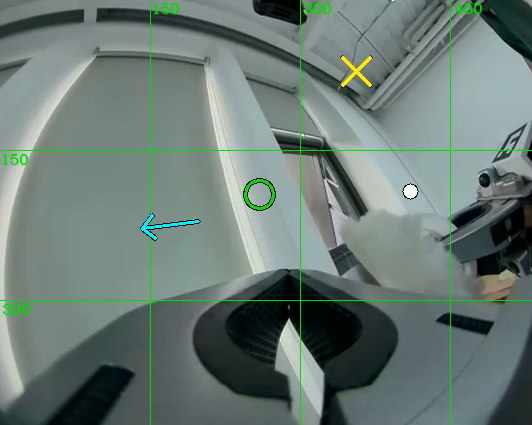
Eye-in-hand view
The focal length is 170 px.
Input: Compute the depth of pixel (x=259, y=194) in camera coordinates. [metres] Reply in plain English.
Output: Maybe 0.451 metres.
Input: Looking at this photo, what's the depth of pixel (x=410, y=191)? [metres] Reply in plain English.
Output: 0.967 metres.
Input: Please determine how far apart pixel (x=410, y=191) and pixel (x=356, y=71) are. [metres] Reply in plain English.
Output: They're about 1.717 metres apart.
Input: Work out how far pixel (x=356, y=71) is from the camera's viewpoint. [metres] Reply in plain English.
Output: About 1.465 metres from the camera.
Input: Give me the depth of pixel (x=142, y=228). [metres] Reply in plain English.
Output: Somewhere near 0.411 metres.
